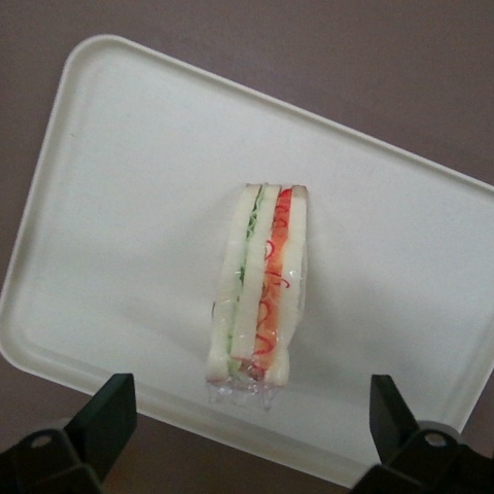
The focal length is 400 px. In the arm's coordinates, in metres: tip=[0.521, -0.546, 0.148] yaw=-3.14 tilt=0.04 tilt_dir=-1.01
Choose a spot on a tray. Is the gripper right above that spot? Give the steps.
Tray: at (428, 257)
Going straight down, the gripper lands at: (265, 332)
Offset right in the image ≈ 0.119 m
Offset up in the image ≈ 0.029 m
Image right, in the arm's axes = (cos(yaw), sin(yaw)) = (cos(-3.14), sin(-3.14)) = (-1.000, -0.002)
Image up, in the arm's axes = (-sin(yaw), cos(yaw)) = (0.002, -1.000)
Move = offset right * image right + offset up * image up = 0.119 * (-1.000, -0.002) + 0.029 * (0.002, -1.000) = (-0.119, -0.029) m
Goal = tip + move = (0.521, -0.546) + (-0.119, -0.029) = (0.402, -0.575) m
Distance to move = sqrt((-0.119)^2 + (-0.029)^2) = 0.122 m
Lined up (within 0.02 m)? 0.122 >= 0.02, so no
